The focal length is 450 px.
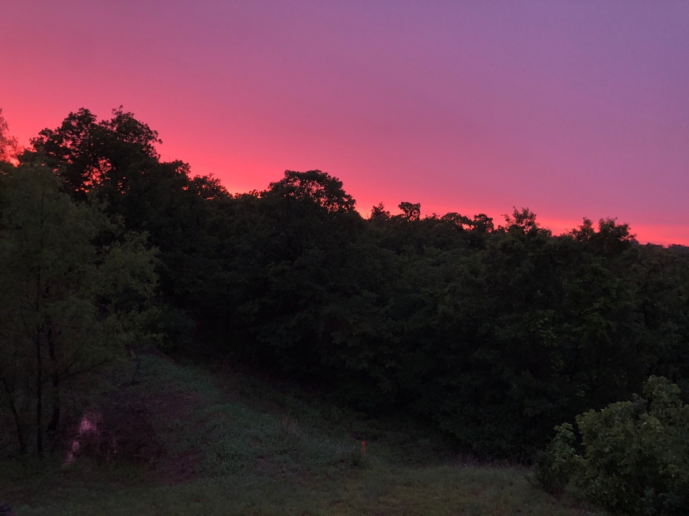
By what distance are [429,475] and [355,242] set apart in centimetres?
1843

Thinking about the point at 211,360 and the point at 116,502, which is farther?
the point at 211,360

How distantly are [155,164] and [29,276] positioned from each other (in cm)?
1848

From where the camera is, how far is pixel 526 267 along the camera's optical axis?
21734mm

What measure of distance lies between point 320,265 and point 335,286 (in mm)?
1986

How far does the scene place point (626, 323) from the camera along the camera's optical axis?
848 inches

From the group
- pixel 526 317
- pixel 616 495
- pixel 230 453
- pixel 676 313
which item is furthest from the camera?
pixel 676 313

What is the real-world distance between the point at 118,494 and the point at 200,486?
219 cm

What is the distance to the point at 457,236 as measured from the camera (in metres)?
44.7

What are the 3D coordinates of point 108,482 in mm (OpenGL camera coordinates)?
(-6996, -6672, -13234)

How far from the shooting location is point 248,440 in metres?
15.7

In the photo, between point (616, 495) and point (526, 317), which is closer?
point (616, 495)

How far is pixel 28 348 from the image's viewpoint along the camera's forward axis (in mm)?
13656

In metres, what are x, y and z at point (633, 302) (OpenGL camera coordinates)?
(13.92, -2.14, -21.47)

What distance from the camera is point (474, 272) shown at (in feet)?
82.4

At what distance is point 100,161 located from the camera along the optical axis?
2927cm

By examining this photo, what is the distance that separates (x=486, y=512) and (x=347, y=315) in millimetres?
17913

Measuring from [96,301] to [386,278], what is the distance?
19902 millimetres

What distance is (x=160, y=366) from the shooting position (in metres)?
22.9

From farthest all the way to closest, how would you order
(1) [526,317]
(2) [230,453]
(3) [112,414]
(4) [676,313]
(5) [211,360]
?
(5) [211,360] → (4) [676,313] → (1) [526,317] → (3) [112,414] → (2) [230,453]

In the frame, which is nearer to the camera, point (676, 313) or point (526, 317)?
point (526, 317)

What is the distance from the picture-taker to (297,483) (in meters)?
12.7

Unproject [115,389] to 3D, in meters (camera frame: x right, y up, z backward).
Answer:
(-9.93, -5.69, -19.34)
